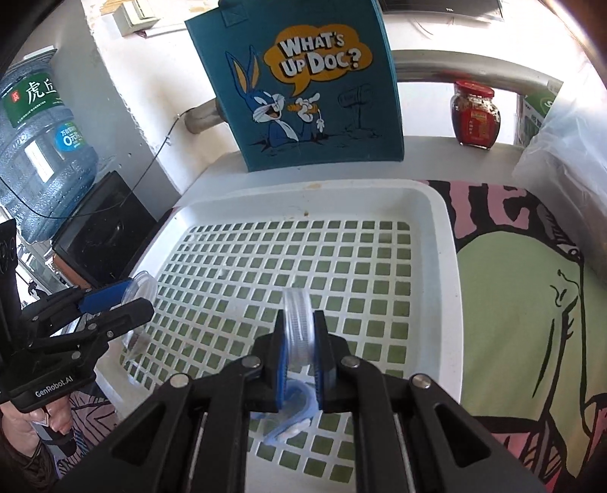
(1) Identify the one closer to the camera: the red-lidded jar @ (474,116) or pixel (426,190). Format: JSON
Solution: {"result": "pixel (426,190)"}
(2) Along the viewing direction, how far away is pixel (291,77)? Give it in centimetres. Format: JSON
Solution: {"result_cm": 24.6}
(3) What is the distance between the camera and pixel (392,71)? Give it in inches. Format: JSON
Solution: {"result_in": 7.6}
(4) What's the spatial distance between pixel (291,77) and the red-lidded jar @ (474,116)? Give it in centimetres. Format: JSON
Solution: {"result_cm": 26.4}
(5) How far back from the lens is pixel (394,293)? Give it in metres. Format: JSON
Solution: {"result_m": 0.149}
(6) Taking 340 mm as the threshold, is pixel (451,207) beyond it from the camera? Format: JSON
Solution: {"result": false}
